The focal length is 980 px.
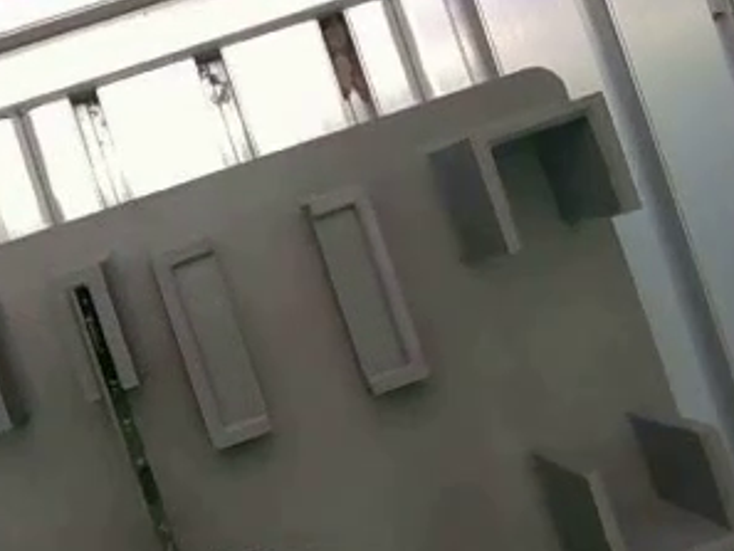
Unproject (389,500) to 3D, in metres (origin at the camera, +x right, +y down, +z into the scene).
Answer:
(0.006, 0.066, 0.296)

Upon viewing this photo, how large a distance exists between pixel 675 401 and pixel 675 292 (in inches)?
1.31

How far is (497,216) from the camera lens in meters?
0.263

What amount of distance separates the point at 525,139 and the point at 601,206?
0.109 feet

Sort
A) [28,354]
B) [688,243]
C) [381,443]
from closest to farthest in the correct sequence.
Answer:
[28,354]
[381,443]
[688,243]

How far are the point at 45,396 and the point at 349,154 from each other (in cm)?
11.4

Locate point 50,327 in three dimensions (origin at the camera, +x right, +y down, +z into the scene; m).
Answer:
(-0.091, 0.015, 0.276)

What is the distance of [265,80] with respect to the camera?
0.296 metres

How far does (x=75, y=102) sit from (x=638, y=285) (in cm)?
18.2

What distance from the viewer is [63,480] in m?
0.278

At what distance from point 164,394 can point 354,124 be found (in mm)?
97

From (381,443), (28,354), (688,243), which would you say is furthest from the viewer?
(688,243)

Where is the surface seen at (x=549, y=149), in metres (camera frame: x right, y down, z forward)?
(0.052, -0.037, 0.296)

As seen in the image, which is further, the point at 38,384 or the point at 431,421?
the point at 431,421

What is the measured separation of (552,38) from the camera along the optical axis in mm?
312

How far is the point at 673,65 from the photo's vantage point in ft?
1.055

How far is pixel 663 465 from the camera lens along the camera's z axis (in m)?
0.301

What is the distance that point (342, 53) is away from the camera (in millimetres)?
305

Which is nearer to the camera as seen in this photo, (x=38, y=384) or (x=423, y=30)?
(x=38, y=384)

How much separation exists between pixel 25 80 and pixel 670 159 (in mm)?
200

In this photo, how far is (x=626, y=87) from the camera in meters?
0.319

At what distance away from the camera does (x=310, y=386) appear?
11.45 inches

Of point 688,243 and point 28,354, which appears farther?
point 688,243
